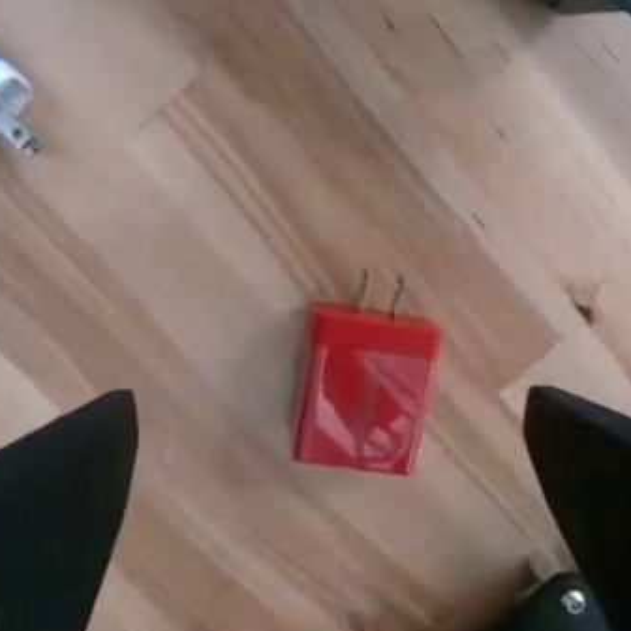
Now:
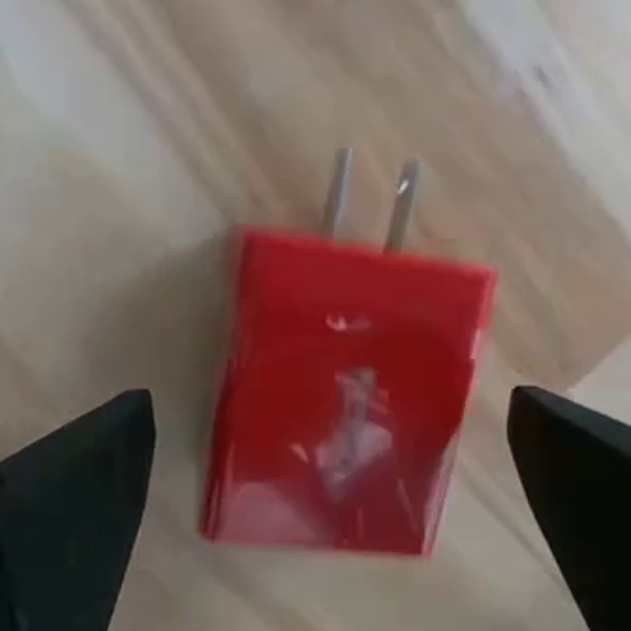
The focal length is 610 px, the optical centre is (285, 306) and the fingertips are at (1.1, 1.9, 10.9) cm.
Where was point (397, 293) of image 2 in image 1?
[391, 343]
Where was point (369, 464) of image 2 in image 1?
[380, 428]
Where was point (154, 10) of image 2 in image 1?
[270, 194]
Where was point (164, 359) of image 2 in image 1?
[273, 375]
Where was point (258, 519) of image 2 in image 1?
[325, 450]
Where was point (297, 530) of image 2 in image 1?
[342, 460]
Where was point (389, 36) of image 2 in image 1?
[391, 201]
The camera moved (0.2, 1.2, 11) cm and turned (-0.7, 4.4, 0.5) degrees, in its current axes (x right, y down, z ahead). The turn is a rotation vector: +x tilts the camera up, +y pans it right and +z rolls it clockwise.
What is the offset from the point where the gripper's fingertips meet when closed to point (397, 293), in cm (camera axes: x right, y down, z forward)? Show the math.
In image 1: (391, 343)
Lens distortion: small
Without the rotation = (391, 343) rotated by (0.7, -4.4, -0.5) degrees = (344, 334)
Disparity in x = 344 - 397 = -53 px
Pixels from centre = 344 - 285 = 59 px
Depth = (focal length * move right - pixels from centre * move ahead) / disparity = (610 * 0.2 - 59 * 11) / (-53) = (122 - 649) / (-53) = -527 / (-53) = 9.9 cm
Right of the camera = (x - centre x) * depth / focal length = (397 - 285) * 9.9 / 610 = 1.8 cm
Down from the camera = (y - centre y) * depth / focal length = (293 - 306) * 9.9 / 610 = -0.2 cm
Offset = (right, down, depth) - fingertips = (1.8, -0.2, 9.9) - (1.1, 1.9, 10.9) = (0.7, -2.1, -1.0) cm
If I closed now, would that point be between the fingertips? no
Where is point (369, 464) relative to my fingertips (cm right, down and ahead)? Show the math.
In image 1: (380, 428)
Lens distortion: small
Without the rotation = (380, 428) rotated by (0.7, -4.4, -0.5) degrees = (333, 419)
Disparity in y = 419 - 464 = -45 px
Pixels from centre = 419 - 306 = 113 px
Depth = (focal length * move down - pixels from centre * move ahead) / disparity = (610 * 1.2 - 113 * 11) / (-45) = (732 - 1243) / (-45) = -511 / (-45) = 11.4 cm
Right of the camera = (x - centre x) * depth / focal length = (369 - 285) * 11.4 / 610 = 1.6 cm
Down from the camera = (y - centre y) * depth / focal length = (464 - 306) * 11.4 / 610 = 3.0 cm
Offset = (right, down, depth) - fingertips = (1.6, 3.0, 11.4) - (1.1, 1.9, 10.9) = (0.5, 1.1, 0.5) cm
If I closed now, would that point be between the fingertips? maybe
